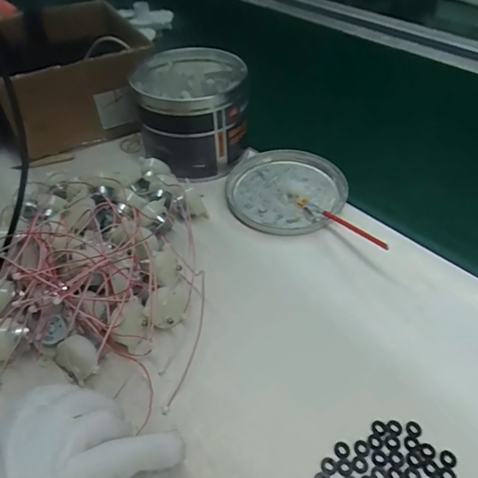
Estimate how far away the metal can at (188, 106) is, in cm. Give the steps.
Edges: (188, 47), (188, 179)
True span ≈ 15.6 cm
Span in the image = 179 - 47 = 132 px
Focal length ≈ 420 px
Depth = focal length × true span / span in the image = 420 × 15.6 / 132 = 49.6 cm
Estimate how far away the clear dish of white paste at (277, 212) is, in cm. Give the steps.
Edges: (224, 193), (348, 193)
True span ≈ 13.8 cm
Span in the image = 348 - 224 = 124 px
Depth = focal length × true span / span in the image = 420 × 13.8 / 124 = 46.7 cm
